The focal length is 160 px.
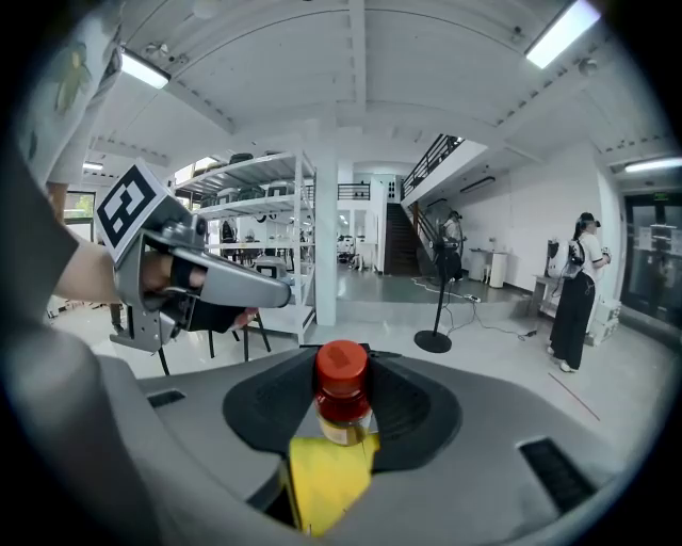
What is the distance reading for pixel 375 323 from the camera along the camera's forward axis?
209.1cm

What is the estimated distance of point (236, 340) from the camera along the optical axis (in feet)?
5.099

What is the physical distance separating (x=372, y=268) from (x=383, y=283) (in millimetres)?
1431

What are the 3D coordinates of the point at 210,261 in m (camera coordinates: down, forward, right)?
(-0.006, 0.104, -0.101)

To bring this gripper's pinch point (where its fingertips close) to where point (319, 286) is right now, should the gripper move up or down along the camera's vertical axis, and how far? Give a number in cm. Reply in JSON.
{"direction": "down", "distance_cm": 15.4}

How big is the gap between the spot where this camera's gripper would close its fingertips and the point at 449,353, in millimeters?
1897

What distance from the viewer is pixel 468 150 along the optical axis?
208.6 centimetres

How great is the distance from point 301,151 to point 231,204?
2.906ft

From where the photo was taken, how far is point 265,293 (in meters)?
0.131

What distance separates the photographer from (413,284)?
9.760 feet

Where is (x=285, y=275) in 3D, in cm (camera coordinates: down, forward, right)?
(6.9, 182.3, -66.1)

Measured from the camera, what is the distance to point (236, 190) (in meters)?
1.623

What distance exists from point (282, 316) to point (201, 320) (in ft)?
6.263

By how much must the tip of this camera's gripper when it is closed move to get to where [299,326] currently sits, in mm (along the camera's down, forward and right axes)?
(538, 1479, -423)

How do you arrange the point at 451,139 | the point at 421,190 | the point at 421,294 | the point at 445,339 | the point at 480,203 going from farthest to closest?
the point at 421,190 → the point at 480,203 → the point at 451,139 → the point at 421,294 → the point at 445,339

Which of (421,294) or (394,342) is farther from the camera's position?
(421,294)

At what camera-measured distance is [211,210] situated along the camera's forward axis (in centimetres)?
148.5

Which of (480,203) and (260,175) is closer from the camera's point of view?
(260,175)

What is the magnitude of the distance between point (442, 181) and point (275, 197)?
403.2 cm

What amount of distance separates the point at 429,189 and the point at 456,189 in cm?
92.8

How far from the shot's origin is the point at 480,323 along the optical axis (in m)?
1.854

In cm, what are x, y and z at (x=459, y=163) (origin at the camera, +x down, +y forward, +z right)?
(-214.4, 246.1, 238.8)

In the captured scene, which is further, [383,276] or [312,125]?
[383,276]

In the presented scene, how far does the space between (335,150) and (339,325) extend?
2.222 metres

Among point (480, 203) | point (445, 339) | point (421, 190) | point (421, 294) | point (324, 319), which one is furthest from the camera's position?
point (421, 190)

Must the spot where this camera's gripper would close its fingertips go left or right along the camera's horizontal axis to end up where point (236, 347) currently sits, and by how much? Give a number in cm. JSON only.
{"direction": "left", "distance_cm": 112.9}

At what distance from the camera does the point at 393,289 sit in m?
2.655
